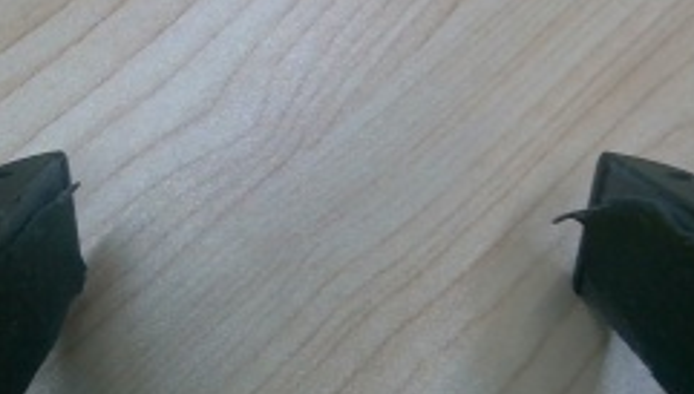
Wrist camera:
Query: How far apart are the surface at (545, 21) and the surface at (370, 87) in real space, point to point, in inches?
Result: 1.6 in
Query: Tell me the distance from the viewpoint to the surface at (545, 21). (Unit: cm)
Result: 13.5 cm
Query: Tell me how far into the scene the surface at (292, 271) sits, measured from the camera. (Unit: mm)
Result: 107 mm
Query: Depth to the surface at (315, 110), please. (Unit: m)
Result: 0.120 m
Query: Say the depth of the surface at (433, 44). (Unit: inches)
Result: 5.1 in
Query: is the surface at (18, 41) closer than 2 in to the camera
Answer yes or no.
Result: no
